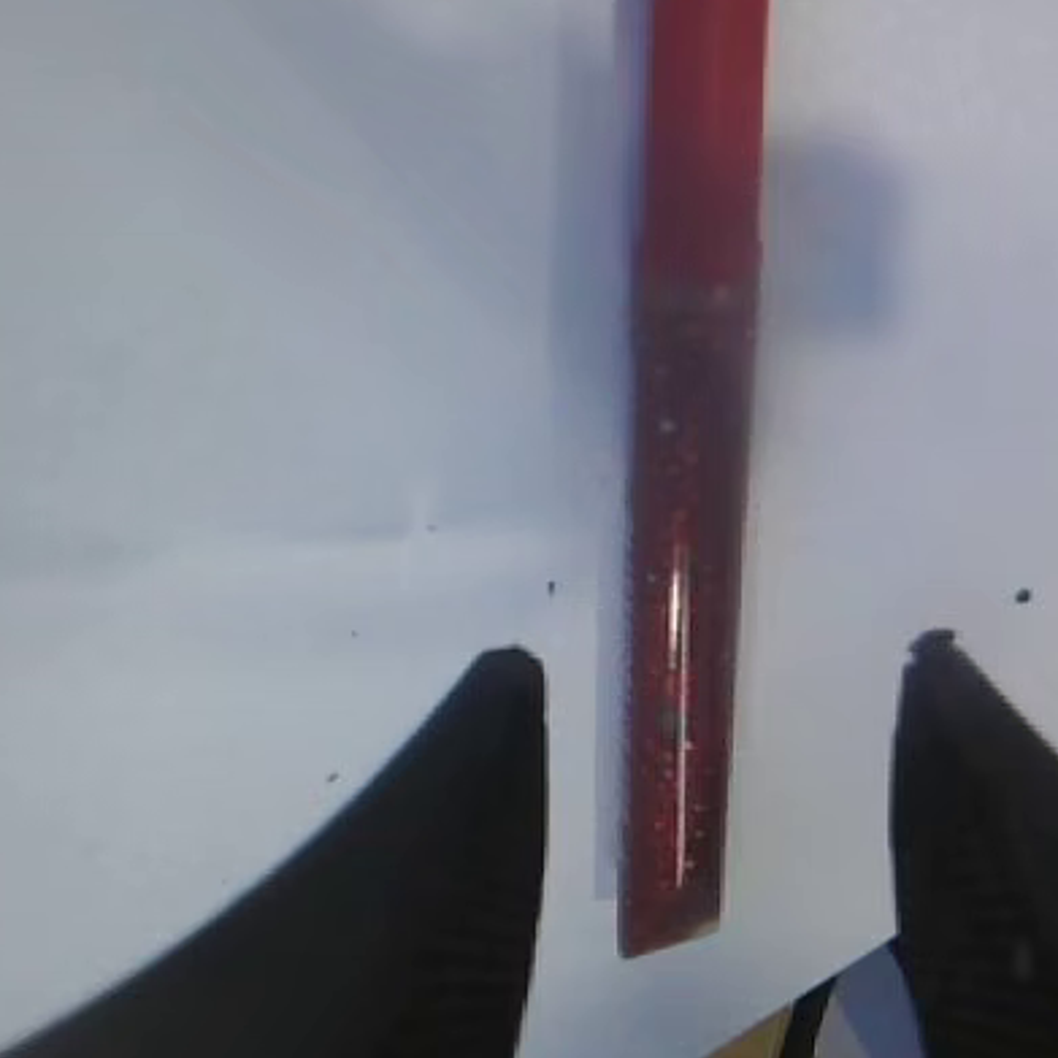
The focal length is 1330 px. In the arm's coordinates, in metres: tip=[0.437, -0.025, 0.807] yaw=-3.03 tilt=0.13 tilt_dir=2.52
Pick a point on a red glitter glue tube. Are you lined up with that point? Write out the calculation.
Red glitter glue tube: at (688, 437)
Going straight down, the gripper lands at: (693, 549)
Gap right in the image ≈ 0.000 m
Gap up in the image ≈ 0.014 m
Image right, in the arm's axes = (cos(yaw), sin(yaw)) = (cos(-3.03), sin(-3.03)) = (-0.994, -0.111)
Image up, in the arm's axes = (-sin(yaw), cos(yaw)) = (0.111, -0.994)
Move = gap right · image right + gap up · image up = 0.000 · (-0.994, -0.111) + 0.014 · (0.111, -0.994) = (0.002, -0.014) m
Target = tip + move = (0.437, -0.025) + (0.002, -0.014) = (0.439, -0.039) m
Length of the move = √(0.002² + (-0.014)²) = 0.014 m
Lined up (within 0.02 m)? 0.014 < 0.02, so yes
